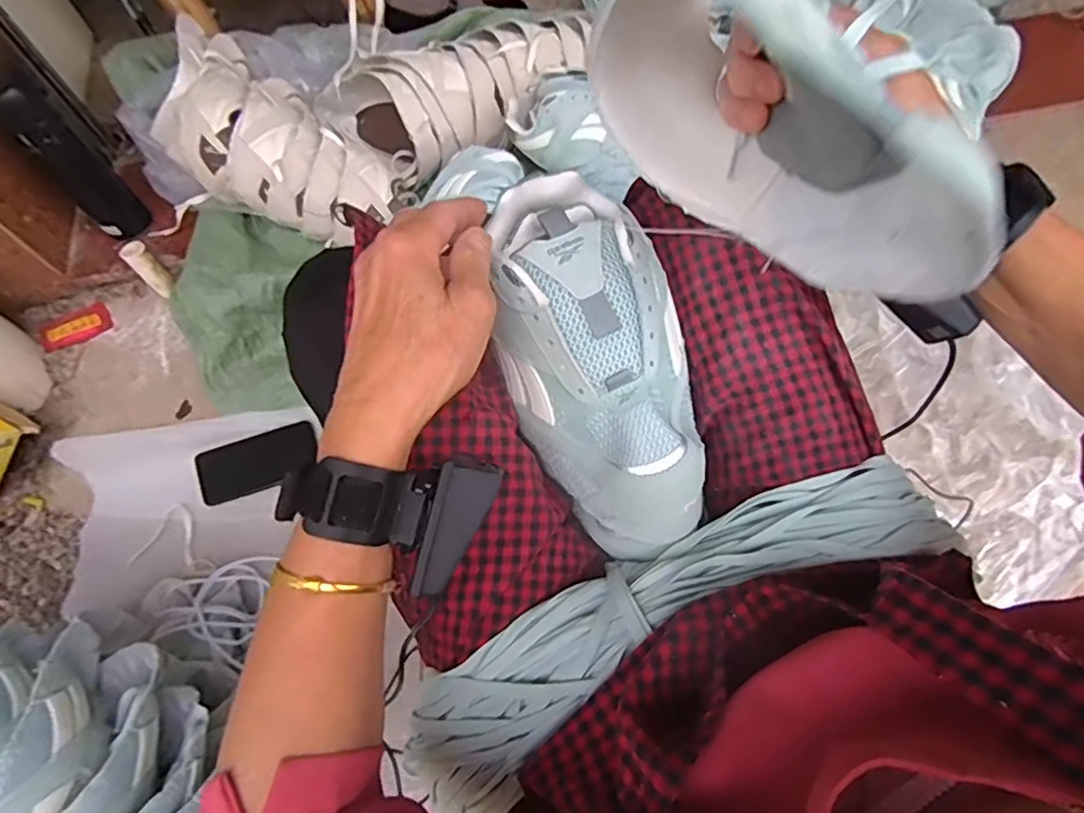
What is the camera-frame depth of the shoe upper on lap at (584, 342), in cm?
36.8
